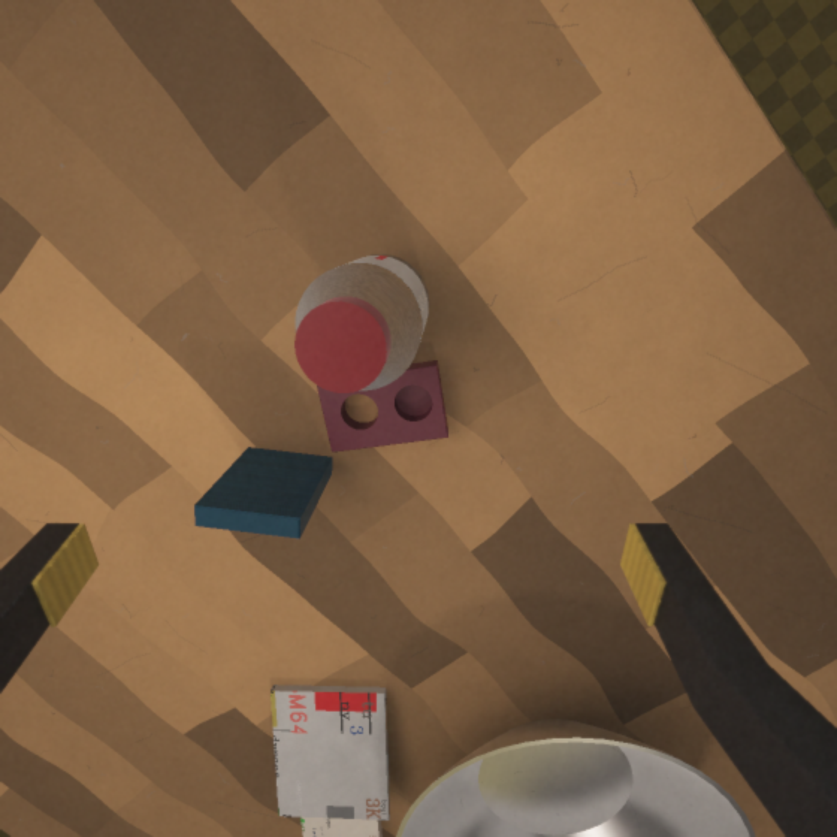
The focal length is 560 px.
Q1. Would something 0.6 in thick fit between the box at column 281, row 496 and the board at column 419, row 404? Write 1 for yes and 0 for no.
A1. 0

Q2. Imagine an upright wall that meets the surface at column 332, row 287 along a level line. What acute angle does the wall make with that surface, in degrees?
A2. 27

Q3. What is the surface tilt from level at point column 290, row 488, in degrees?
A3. 90

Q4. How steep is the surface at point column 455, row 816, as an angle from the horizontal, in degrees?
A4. 47

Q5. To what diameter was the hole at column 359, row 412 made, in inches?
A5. 0.8

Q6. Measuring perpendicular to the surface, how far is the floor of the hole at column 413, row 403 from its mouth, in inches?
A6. 0.4

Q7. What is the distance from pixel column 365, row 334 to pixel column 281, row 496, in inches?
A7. 4.5

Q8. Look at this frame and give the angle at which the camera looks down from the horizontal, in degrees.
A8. 70

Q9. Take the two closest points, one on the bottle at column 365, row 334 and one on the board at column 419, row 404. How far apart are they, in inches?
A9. 0.3

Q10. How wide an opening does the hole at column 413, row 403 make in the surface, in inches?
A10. 0.8

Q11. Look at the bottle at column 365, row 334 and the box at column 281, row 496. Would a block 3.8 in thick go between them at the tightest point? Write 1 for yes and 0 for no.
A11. 0

